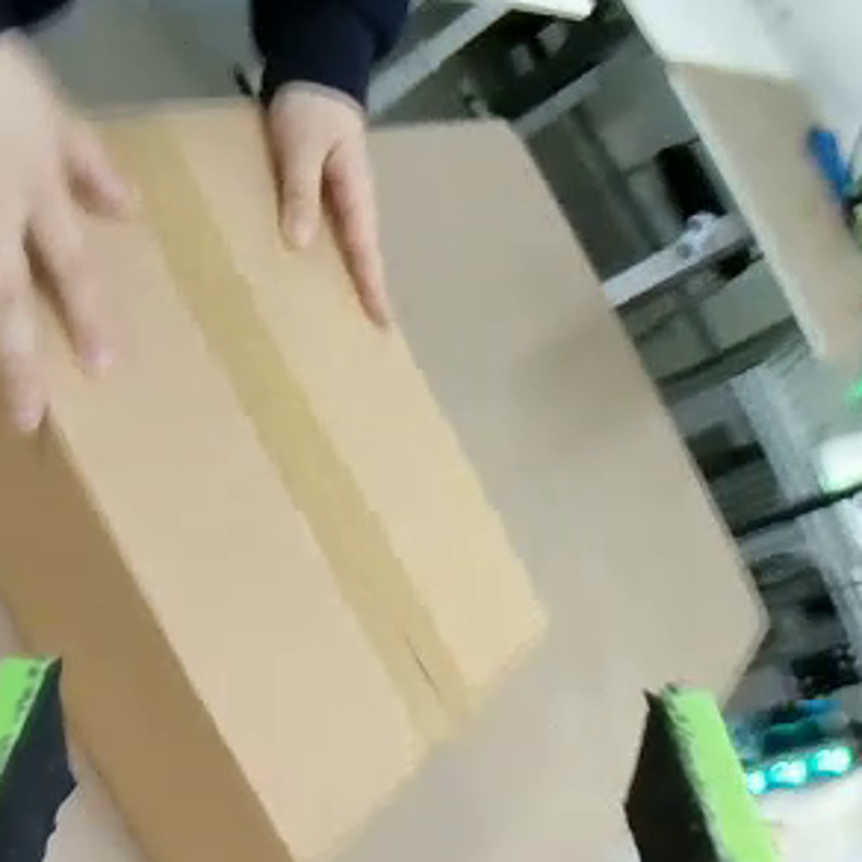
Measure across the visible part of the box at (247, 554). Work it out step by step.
Real size ≈ 28.9 cm
Edges: (88, 248), (380, 808)
Size in pixels = √((380 - 88)² + (808 - 248)²) = 632 px
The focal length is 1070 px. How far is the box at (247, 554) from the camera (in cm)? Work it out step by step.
Depth = focal length · real size / size in pixels = 1070 · 28.9 / 632 = 48.9 cm
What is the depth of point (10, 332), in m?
0.429
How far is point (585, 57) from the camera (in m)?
2.825
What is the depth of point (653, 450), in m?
0.997
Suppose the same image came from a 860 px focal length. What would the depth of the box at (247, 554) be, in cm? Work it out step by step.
Depth = focal length · real size / size in pixels = 860 · 28.9 / 632 = 39.3 cm
